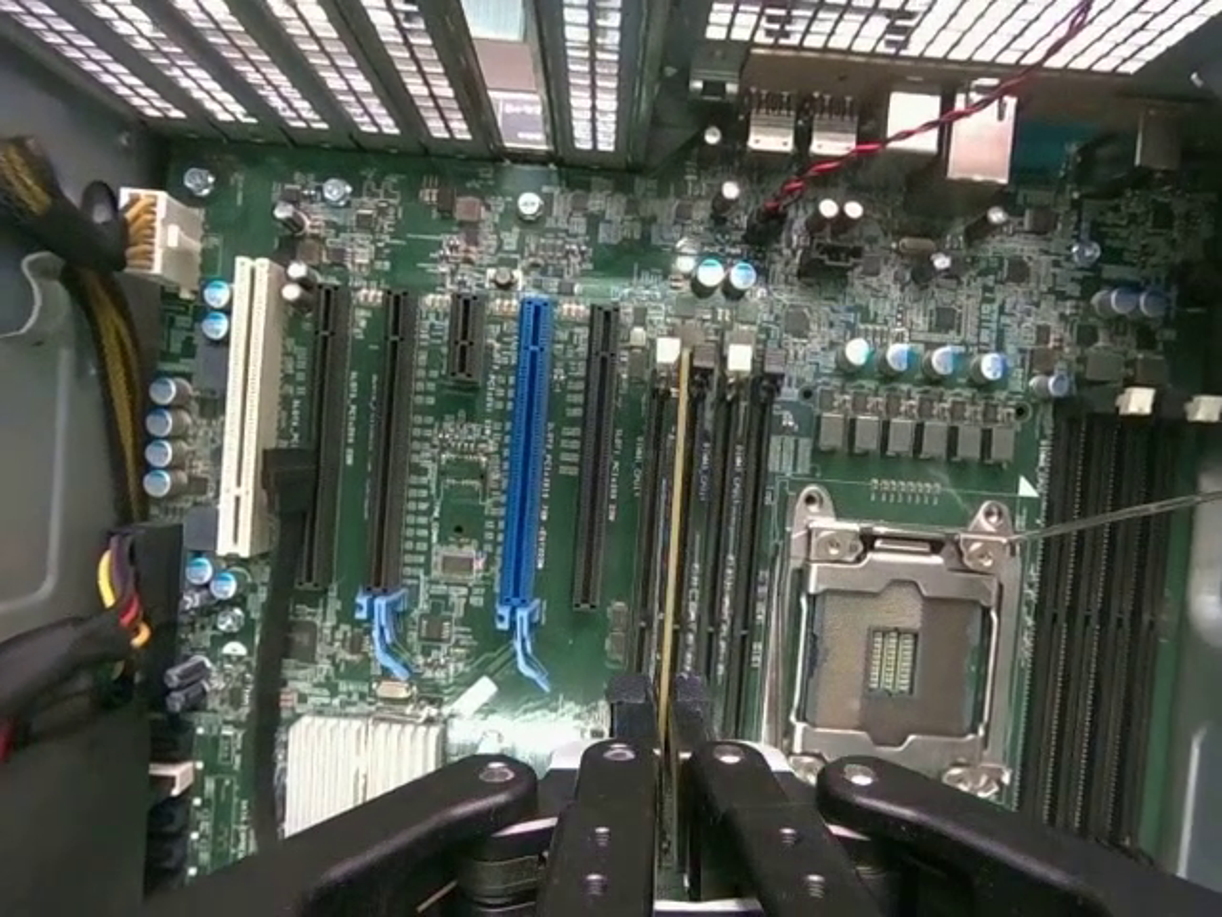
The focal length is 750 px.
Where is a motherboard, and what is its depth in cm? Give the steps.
Pixel: (621, 428)
Edge pixels: (155, 509), (1119, 507)
Apparent size = √((1119 − 155)² + (509 − 507)²) = 964 px
Physical size ≈ 29.8 cm
Depth = focal length × physical size / apparent size = 750 × 29.8 / 964 = 23.2 cm
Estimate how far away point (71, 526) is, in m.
0.208
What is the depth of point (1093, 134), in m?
0.219
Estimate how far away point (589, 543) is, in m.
0.227
